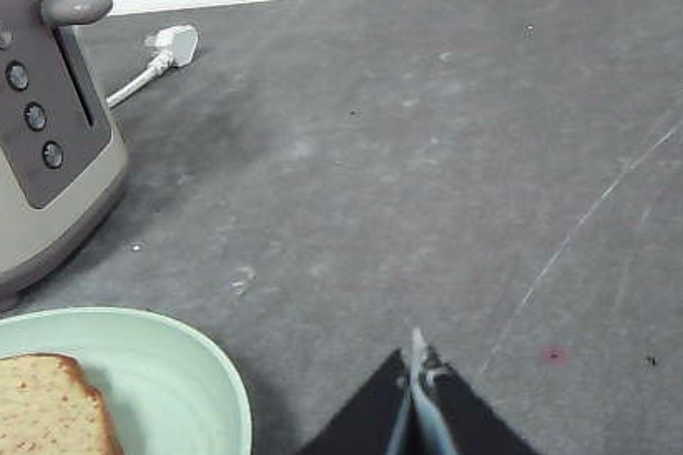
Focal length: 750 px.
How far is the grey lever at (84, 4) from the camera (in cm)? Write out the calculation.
Physical size ≈ 3.4 cm
Opposite edges: (40, 10), (111, 2)
Size in the image = sqrt((111 - 40)^2 + (10 - 2)^2) = 71 px
Depth = focal length * physical size / size in the image = 750 * 3.4 / 71 = 35.9 cm
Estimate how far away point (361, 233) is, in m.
0.393
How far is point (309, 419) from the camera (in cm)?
29.0
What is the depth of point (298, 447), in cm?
27.9
